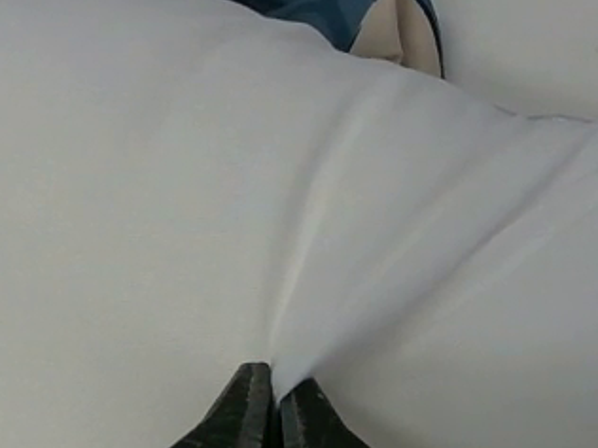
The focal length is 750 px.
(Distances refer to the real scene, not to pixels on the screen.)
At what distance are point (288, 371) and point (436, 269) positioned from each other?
38 mm

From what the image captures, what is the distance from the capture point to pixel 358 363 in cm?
15.3

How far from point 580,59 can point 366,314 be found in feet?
0.87

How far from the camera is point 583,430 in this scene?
148 mm

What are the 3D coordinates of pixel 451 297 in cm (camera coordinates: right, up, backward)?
(3.2, -1.6, -15.8)

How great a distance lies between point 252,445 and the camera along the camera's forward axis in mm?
98

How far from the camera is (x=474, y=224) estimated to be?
6.32 inches

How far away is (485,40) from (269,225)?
246mm

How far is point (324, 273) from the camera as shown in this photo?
0.16 m

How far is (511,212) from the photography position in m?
0.16

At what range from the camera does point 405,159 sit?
16.6 cm

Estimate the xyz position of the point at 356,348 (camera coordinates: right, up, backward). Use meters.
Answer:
(0.012, -0.026, -0.153)

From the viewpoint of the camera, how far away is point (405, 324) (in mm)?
155

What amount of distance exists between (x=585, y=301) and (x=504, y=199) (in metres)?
0.03

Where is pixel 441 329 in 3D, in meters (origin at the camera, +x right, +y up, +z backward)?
(0.030, -0.022, -0.156)

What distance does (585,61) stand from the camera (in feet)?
1.21
